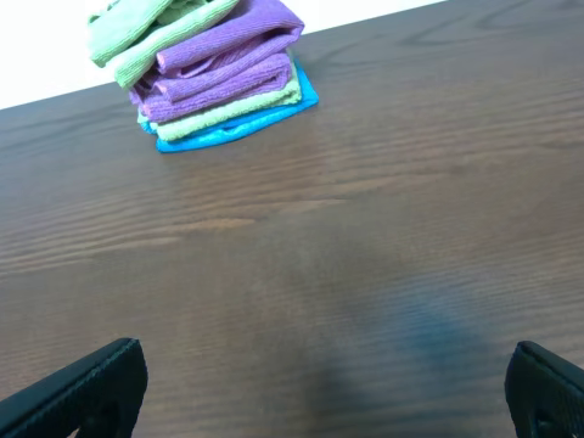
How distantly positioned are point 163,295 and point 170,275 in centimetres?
1.6

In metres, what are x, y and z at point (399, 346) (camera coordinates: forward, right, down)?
(0.223, 0.062, 0.073)

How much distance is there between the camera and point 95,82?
1.998ft

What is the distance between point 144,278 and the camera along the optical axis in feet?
1.010

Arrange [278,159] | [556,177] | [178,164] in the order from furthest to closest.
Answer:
[178,164]
[278,159]
[556,177]

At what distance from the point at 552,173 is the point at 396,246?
0.441 feet

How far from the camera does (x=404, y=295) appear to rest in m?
0.244

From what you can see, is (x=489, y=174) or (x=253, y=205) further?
(x=253, y=205)

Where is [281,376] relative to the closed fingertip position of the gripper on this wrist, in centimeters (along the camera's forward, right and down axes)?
(13.4, -1.2, 5.7)

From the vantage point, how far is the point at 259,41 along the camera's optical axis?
0.371m

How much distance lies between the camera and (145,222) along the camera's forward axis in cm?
35.3

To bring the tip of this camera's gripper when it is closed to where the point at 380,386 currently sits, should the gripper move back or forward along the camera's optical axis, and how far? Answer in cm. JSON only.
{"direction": "forward", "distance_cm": 11.6}

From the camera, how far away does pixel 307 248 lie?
0.289 meters

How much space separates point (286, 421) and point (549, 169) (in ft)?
0.841

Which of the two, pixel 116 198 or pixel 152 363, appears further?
pixel 116 198

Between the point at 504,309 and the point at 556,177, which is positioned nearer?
the point at 504,309

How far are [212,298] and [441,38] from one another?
0.405 meters

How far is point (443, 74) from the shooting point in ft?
1.329

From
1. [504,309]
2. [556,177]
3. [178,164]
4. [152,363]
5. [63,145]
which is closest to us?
[504,309]

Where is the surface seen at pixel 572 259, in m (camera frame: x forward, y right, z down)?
(0.232, 0.175, 0.025)

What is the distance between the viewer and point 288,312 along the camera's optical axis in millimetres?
257

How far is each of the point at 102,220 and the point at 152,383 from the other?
17.8 cm

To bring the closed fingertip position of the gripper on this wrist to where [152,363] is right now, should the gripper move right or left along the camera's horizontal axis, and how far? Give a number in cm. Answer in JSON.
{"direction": "left", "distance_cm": 9.4}

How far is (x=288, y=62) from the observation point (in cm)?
38.2

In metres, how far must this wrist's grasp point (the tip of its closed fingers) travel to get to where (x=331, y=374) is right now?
0.139

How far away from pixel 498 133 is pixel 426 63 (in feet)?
0.478

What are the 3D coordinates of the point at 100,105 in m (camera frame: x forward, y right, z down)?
(0.541, -0.253, -0.151)
